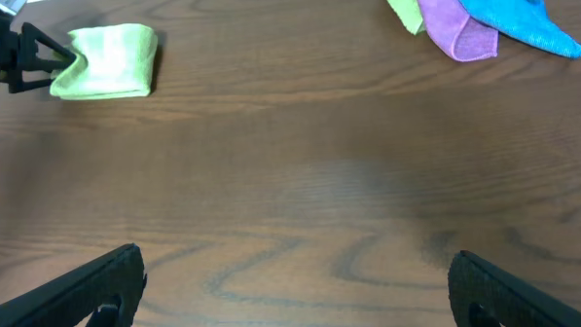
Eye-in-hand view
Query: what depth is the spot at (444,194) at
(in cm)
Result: 33.7 cm
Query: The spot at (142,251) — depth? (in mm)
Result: 372 mm
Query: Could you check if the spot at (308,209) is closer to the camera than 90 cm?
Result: Yep
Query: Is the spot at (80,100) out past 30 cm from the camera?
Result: Yep
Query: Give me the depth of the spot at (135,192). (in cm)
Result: 40.9 cm
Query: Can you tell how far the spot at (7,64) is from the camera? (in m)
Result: 0.408 m
